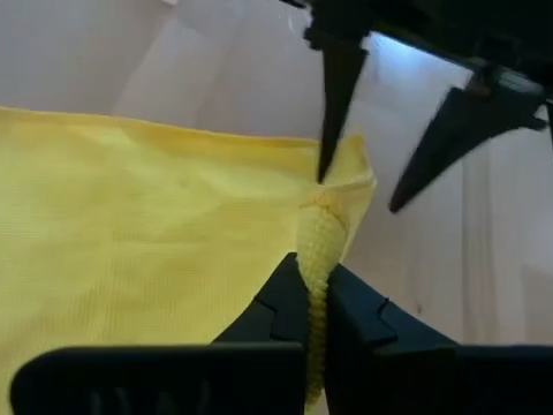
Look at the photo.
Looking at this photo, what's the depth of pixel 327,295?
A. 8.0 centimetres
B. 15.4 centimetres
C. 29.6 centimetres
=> A. 8.0 centimetres
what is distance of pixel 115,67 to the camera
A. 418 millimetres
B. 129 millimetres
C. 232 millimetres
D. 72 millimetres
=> C. 232 millimetres
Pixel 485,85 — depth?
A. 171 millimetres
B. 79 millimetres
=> A. 171 millimetres
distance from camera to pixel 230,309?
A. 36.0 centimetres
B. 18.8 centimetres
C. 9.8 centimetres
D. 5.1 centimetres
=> B. 18.8 centimetres
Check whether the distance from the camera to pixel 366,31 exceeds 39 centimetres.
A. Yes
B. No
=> B. No
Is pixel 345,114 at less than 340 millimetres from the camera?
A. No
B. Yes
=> B. Yes
